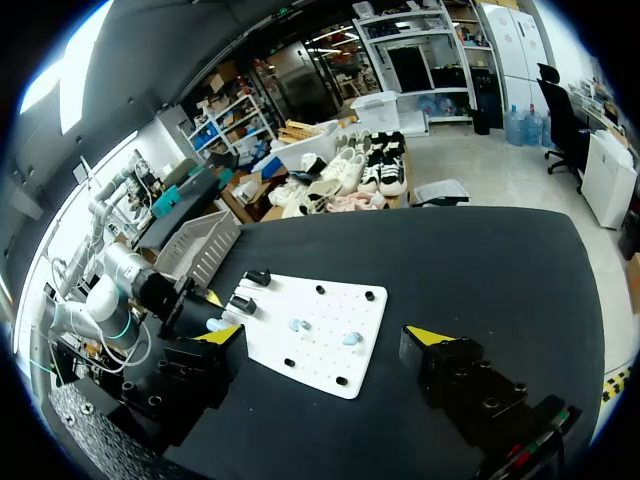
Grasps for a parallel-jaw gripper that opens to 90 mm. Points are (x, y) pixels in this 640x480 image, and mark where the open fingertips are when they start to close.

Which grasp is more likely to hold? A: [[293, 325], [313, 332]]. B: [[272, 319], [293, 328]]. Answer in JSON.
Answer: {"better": "A", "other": "misses"}

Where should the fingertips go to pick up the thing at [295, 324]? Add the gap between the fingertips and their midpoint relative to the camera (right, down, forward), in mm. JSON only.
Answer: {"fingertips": [[291, 338], [314, 317]], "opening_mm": 45, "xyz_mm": [-30, 110, 284]}

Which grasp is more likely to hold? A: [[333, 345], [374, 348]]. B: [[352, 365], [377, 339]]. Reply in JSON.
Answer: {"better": "A", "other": "slips"}

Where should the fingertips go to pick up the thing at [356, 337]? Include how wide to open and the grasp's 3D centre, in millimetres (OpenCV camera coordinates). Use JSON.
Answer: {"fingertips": [[341, 352], [366, 329]], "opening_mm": 44, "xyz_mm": [37, 114, 246]}

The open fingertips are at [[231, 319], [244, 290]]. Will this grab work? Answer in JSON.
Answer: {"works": true}

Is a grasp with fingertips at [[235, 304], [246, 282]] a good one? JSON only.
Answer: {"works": false, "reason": "finger_hits_object"}

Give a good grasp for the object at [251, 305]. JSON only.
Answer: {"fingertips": [[237, 318], [250, 294]]}

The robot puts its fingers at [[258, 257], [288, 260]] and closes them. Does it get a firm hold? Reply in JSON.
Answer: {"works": false, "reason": "misses"}

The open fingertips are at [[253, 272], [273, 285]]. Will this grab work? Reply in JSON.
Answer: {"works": true}

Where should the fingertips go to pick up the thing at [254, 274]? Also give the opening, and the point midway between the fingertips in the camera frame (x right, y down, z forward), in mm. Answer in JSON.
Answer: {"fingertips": [[254, 290], [262, 270]], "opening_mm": 46, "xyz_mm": [-128, 56, 392]}

